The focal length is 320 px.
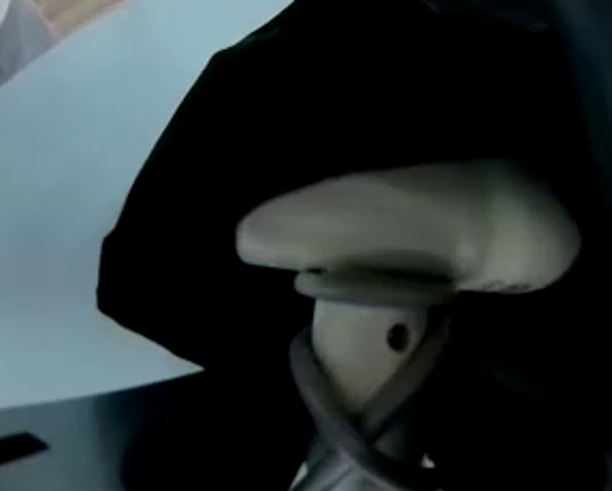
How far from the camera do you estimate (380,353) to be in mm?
77

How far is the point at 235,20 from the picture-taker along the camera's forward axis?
0.157m

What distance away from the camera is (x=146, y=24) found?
0.507 ft

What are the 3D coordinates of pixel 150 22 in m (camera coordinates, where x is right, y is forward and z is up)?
(-0.096, 0.155, 0.122)

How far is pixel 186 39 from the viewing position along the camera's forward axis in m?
0.155

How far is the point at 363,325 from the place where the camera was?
0.078 metres

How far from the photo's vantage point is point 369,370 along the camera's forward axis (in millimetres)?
78

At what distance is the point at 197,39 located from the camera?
6.10 inches

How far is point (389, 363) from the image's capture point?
3.01 inches

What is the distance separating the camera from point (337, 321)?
0.081m
